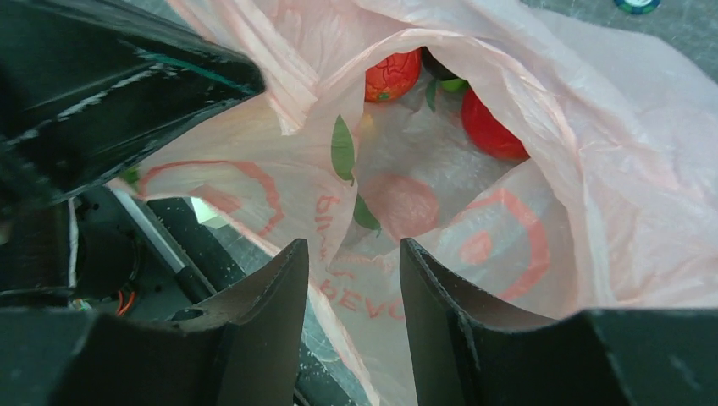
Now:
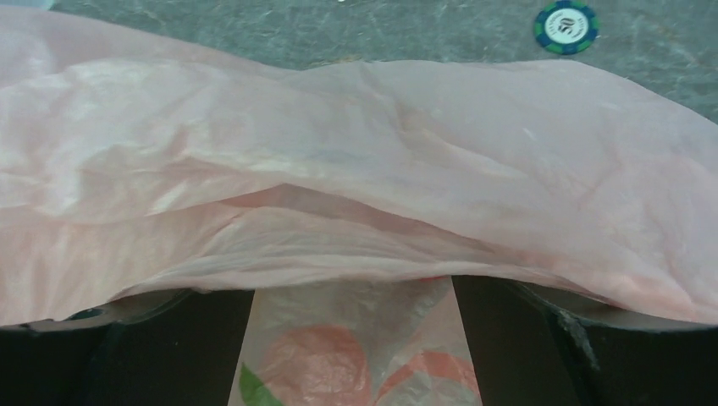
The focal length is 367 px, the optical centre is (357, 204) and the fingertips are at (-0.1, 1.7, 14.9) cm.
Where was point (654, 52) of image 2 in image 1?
[697, 23]
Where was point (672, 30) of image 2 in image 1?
[713, 10]
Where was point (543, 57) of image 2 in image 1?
[617, 15]
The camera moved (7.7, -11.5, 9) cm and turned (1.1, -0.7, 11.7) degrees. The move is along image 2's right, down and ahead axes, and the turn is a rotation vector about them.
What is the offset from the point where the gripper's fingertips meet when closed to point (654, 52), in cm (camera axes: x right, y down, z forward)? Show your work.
Same point in image 1: (697, 23)
Lens distortion: small
Without the rotation = (697, 23) rotated by (-1.1, 0.7, -11.7) degrees = (658, -36)
Shift in y = -36 - 52 = -88 px
Pixels from centre = -36 - 204 = -240 px
Depth = (focal length * move down - pixels from centre * move ahead) / shift = (367 * (-11.5) - (-240) * 9) / (-88) = (-4220.5 - (-2160)) / (-88) = -2060.5 / (-88) = 23.4 cm
Right of the camera: about 19.2 cm
Down from the camera: about -9.9 cm
Offset = (right, down, depth) - fingertips = (19.2, -9.9, 23.4) - (-0.1, 1.7, 14.9) = (19.3, -11.6, 8.5) cm
Between the fingers? no
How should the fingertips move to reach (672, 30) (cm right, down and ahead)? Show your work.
Same point in image 1: (713, 10)
Lens distortion: small
Without the rotation = (713, 10) rotated by (-1.1, 0.7, -11.7) degrees = (671, -51)
Shift in y = -51 - 30 = -81 px
Pixels from centre = -51 - 204 = -255 px
Depth = (focal length * move down - pixels from centre * move ahead) / shift = (367 * (-11.5) - (-255) * 9) / (-81) = (-4220.5 - (-2295)) / (-81) = -1925.5 / (-81) = 23.8 cm
Right of the camera: about 20.7 cm
Down from the camera: about -11.4 cm
Offset = (right, down, depth) - fingertips = (20.7, -11.4, 23.8) - (-0.1, 1.7, 14.9) = (20.8, -13.1, 8.9) cm
Between the fingers? no
